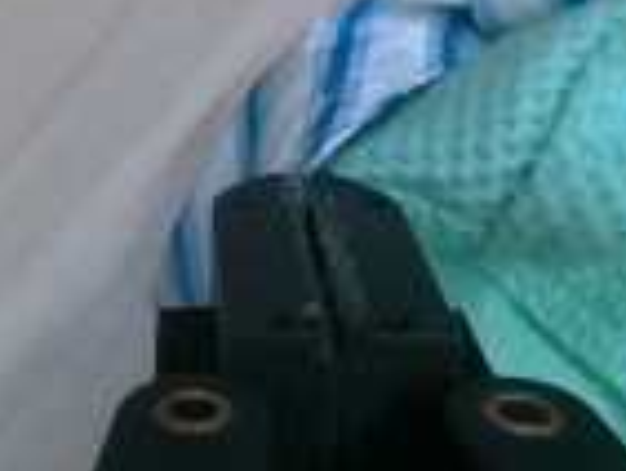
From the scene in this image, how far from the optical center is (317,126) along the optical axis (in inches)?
4.58

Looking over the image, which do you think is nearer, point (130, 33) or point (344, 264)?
point (344, 264)

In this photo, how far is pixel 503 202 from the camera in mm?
102

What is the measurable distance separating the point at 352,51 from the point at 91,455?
61mm

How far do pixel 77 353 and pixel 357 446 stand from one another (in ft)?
0.195

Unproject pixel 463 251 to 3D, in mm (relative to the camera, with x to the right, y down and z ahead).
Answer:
(17, 2, 113)

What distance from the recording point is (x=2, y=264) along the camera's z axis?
132mm

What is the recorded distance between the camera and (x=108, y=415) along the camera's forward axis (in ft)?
0.412

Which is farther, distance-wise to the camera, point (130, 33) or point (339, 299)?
point (130, 33)

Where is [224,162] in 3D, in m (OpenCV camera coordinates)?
(-0.012, -0.010, 0.131)

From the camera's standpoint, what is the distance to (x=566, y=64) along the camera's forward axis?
0.334ft

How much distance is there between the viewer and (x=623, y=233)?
99mm

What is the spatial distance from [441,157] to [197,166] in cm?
4.8

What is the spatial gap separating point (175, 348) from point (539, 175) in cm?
4.0

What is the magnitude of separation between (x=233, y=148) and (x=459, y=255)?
0.111 ft

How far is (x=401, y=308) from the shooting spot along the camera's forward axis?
83mm

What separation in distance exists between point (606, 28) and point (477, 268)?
0.031 m

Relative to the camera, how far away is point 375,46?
0.399 ft

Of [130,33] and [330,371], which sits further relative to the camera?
[130,33]

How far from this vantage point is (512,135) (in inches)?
3.94

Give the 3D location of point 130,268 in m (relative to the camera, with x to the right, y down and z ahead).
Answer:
(-0.026, 0.005, 0.134)
